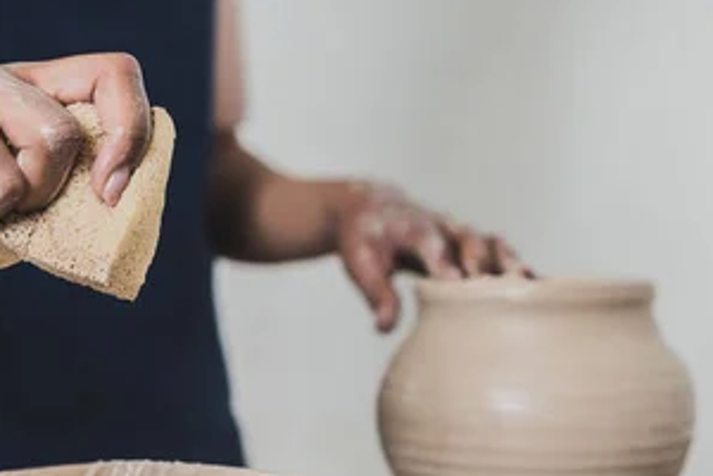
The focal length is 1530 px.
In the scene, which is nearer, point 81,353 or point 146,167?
point 146,167

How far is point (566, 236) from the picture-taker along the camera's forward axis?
1945mm

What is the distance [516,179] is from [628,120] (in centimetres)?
16

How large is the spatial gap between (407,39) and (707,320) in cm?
54

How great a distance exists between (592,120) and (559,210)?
0.12 meters

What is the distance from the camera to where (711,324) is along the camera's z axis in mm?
1862

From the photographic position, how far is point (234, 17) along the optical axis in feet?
4.36

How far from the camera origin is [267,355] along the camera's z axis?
211cm

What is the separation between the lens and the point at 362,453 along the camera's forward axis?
6.76 ft

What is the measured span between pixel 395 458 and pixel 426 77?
1060 mm

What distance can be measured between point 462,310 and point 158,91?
0.97 ft

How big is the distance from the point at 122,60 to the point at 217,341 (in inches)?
22.4

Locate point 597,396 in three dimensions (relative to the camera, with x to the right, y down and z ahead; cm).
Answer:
(15, 10, 97)

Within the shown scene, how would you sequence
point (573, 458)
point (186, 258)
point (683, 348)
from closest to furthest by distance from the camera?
point (573, 458) < point (186, 258) < point (683, 348)

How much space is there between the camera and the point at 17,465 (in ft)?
3.41

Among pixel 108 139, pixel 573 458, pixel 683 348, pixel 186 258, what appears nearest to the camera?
pixel 108 139

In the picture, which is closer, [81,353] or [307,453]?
[81,353]

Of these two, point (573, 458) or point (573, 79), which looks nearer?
point (573, 458)

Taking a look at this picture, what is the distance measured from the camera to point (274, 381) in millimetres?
2108

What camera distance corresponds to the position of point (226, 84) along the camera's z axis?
52.5 inches

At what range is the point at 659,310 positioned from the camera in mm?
1879

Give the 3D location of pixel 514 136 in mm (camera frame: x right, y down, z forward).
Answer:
(204, -130, 1975)

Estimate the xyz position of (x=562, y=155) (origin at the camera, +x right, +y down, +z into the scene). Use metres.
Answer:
(0.26, -0.10, 1.95)
